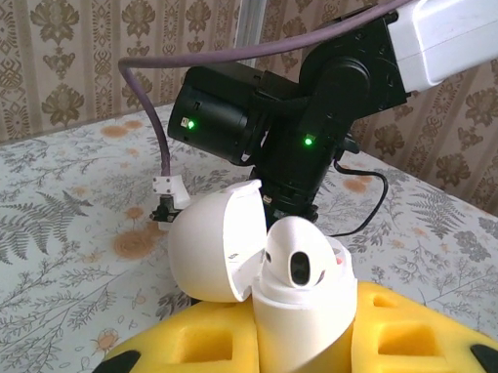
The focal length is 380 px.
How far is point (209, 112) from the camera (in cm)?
27.2
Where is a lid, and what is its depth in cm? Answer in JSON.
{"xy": [217, 237], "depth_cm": 6.9}
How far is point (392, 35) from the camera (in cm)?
23.8
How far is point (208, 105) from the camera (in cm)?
27.2
